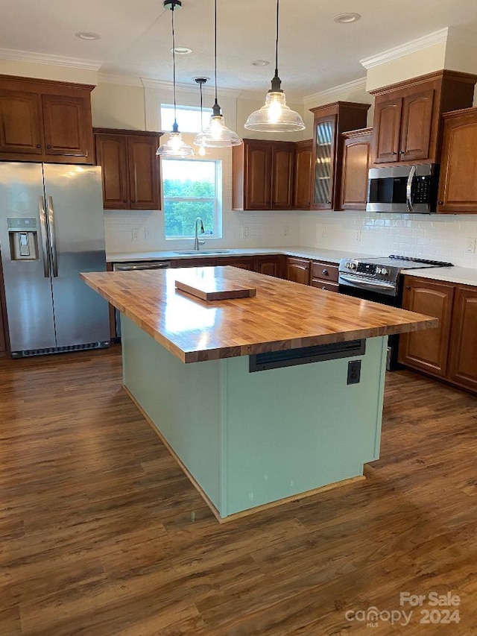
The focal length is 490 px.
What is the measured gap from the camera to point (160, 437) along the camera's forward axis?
3.07m

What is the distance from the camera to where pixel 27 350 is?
15.3 feet

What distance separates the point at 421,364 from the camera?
4.11m

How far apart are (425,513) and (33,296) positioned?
149 inches

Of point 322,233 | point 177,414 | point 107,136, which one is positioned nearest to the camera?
point 177,414

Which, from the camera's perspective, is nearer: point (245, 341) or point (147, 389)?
point (245, 341)

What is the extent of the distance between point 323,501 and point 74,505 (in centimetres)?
122

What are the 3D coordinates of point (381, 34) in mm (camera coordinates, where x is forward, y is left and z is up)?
(3914, -1149, 2268)

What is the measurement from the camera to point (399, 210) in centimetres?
432

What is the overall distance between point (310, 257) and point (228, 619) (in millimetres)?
4123

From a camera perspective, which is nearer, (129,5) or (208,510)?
(208,510)

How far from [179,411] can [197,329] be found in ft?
2.74

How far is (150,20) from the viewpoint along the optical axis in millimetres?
3545

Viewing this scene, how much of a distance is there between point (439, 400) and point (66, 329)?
3421 mm

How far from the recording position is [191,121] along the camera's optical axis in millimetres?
5836

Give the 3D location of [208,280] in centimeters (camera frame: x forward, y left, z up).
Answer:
(327, 20, 25)

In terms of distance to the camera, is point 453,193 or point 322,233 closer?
point 453,193

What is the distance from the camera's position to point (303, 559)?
202cm

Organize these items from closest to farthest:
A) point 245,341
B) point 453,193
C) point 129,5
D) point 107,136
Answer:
point 245,341, point 129,5, point 453,193, point 107,136

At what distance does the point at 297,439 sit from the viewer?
2350 mm

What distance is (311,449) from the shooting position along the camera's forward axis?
7.88ft

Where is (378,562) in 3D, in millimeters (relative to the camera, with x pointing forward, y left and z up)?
(2000, -572, -1000)

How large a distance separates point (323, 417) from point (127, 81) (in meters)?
4.54
